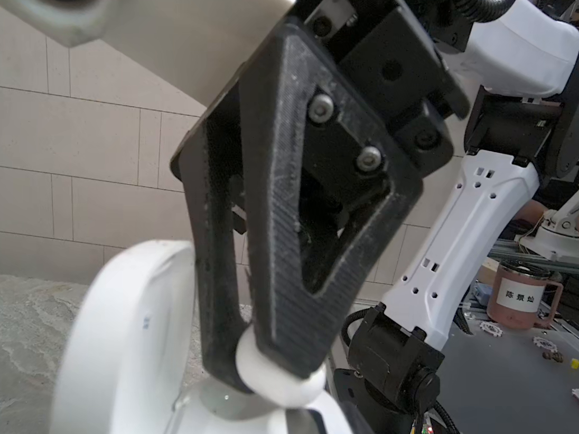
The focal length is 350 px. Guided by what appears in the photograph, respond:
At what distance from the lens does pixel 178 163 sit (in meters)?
0.131

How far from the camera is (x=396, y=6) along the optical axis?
10.4cm

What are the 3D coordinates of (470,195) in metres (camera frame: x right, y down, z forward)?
(0.184, -0.020, 0.383)

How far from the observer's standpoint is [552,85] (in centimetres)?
34.3

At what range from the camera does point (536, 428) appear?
1.687 ft

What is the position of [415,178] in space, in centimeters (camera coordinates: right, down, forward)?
(4.0, -1.1, 11.8)

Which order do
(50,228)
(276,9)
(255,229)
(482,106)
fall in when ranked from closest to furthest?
(255,229) → (276,9) → (482,106) → (50,228)

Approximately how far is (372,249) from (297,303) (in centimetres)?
3.3

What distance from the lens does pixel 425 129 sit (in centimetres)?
11.6

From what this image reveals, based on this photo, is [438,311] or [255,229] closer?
[255,229]

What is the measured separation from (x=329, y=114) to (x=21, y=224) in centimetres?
76.0

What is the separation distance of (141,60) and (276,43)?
0.168 ft

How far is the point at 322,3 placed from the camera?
0.340ft

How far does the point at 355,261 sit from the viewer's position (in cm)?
9.5

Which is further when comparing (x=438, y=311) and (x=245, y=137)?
(x=438, y=311)

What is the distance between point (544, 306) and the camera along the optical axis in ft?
2.491

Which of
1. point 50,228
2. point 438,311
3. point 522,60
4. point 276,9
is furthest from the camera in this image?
point 50,228

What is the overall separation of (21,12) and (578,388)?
81.2cm

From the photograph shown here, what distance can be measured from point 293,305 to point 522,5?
12.74 inches

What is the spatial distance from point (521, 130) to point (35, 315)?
26.73 inches

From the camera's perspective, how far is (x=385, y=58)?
0.358ft

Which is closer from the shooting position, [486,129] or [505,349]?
[486,129]

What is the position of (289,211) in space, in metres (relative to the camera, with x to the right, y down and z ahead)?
(-0.001, -0.001, 0.084)
